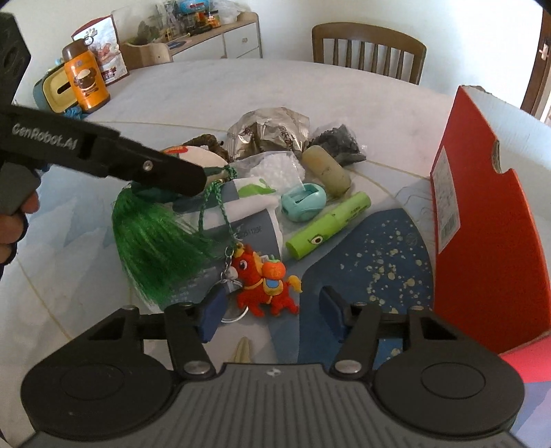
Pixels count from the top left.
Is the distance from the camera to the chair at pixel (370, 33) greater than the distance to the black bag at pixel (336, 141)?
yep
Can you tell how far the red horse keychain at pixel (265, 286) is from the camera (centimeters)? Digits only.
15.7
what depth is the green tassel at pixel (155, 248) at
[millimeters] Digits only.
128
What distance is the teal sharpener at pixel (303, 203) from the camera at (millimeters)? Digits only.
199
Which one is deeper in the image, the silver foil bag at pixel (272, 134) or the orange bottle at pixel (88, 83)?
orange bottle
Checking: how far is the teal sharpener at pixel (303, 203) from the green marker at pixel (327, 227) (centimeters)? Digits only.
2.7
